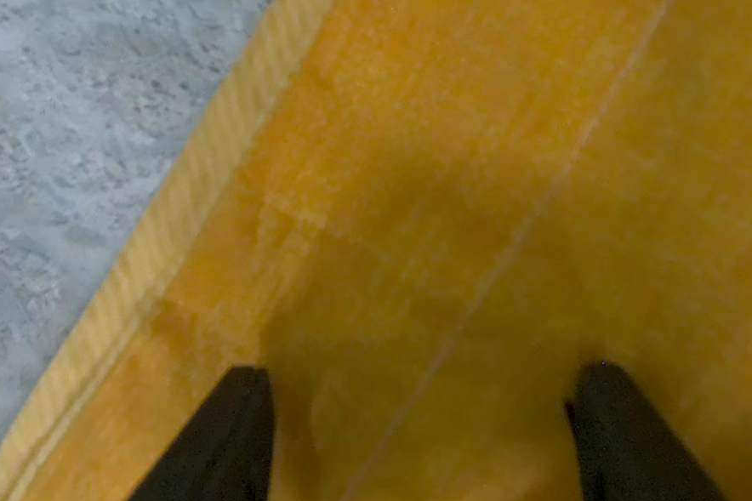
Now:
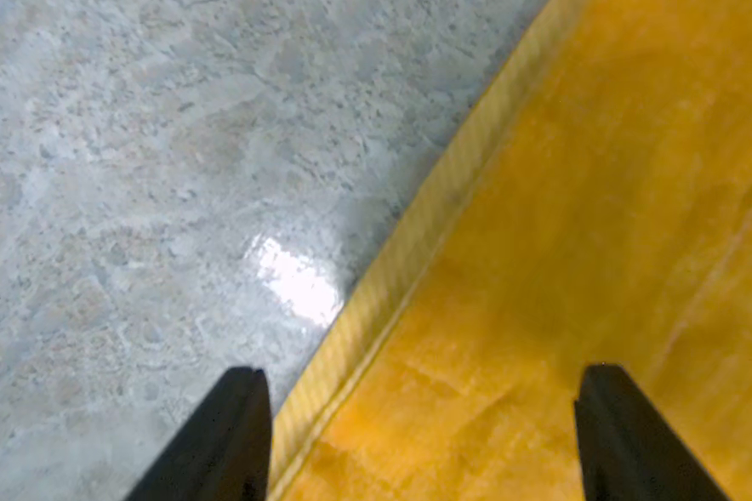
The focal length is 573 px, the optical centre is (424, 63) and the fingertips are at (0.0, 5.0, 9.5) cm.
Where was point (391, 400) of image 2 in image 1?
[245, 246]
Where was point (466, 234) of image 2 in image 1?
[336, 31]
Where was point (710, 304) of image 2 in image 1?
[628, 95]
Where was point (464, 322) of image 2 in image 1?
[333, 144]
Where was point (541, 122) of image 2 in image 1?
out of view
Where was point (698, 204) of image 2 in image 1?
out of view
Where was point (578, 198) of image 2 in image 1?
out of view
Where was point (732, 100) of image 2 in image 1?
out of view
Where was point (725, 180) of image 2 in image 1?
out of view
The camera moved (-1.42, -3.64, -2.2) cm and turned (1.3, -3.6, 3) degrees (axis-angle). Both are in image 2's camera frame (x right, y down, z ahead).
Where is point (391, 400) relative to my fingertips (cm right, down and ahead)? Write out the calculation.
Match in image 1: (245, 246)
Lens distortion: small, but non-square pixels can throw off triangulation
Depth ~ 12.1 cm
Right of the camera ~ -0.7 cm
Down from the camera ~ 6.7 cm
Offset = (right, down, depth) - fingertips = (-0.7, 6.7, 12.1) - (0.0, 5.0, 9.5) = (-0.7, 1.7, 2.6) cm
Would the fingertips close on that exact spot? no
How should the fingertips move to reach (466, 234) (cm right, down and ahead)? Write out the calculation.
Match in image 1: (336, 31)
Lens distortion: small
With the camera's turn undone = (336, 31) rotated by (-1.3, 3.6, -3) degrees = (371, 48)
Shift in y = 48 - 234 = -186 px
Pixels from centre = 48 - 63 = -15 px
Depth = (focal length * move down - pixels from centre * move ahead) / shift = (573 * (-3.64) - (-15) * (-2.2)) / (-186) = (-2085.72 - 33) / (-186) = -2118.72 / (-186) = 11.4 cm
Right of the camera ~ 0.8 cm
Down from the camera ~ 3.2 cm
Offset = (right, down, depth) - fingertips = (0.8, 3.2, 11.4) - (0.0, 5.0, 9.5) = (0.8, -1.8, 1.9) cm
Would the fingertips close on that exact spot? no
